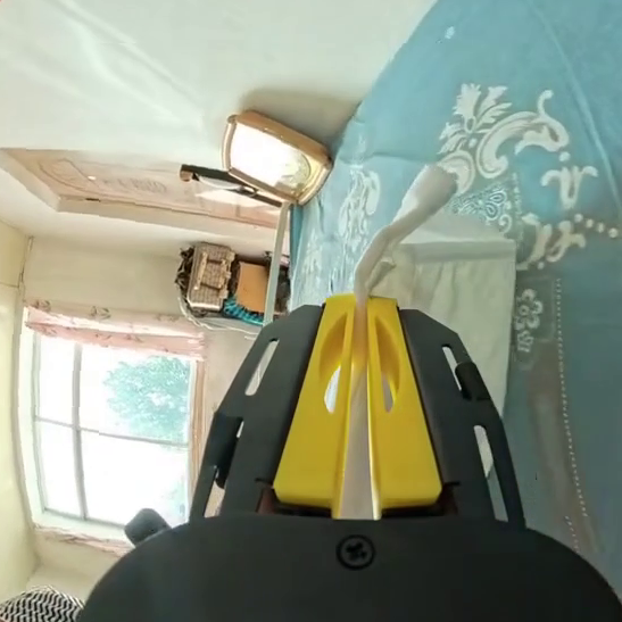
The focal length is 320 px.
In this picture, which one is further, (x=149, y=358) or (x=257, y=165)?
(x=149, y=358)

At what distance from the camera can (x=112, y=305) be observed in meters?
3.607

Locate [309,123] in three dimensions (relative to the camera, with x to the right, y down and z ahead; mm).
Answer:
(-22, -697, 1071)

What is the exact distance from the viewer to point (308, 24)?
2.045ft

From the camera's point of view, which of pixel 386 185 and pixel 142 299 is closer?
pixel 386 185

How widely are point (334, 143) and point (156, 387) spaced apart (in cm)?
386.2

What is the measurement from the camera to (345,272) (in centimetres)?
86.4

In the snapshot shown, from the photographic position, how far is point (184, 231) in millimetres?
2756

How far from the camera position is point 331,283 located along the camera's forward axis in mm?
969

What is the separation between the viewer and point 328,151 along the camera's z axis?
1165 mm

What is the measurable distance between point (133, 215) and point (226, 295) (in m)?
1.144

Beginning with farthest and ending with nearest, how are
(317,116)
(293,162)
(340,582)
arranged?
(293,162)
(317,116)
(340,582)

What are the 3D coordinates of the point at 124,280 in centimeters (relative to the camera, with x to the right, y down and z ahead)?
(-234.3, -36.6, 364.4)

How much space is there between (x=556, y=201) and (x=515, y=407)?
0.220m

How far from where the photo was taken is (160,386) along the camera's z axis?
3.908 meters

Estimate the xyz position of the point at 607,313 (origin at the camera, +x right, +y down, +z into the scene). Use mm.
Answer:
(245, 3, 189)

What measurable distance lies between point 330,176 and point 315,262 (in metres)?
0.329

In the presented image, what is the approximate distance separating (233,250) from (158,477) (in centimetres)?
332.9

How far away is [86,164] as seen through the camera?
1.699 meters

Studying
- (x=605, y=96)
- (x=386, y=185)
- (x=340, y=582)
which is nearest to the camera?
(x=340, y=582)

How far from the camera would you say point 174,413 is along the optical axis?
3953mm

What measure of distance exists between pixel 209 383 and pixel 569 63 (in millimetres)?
4152
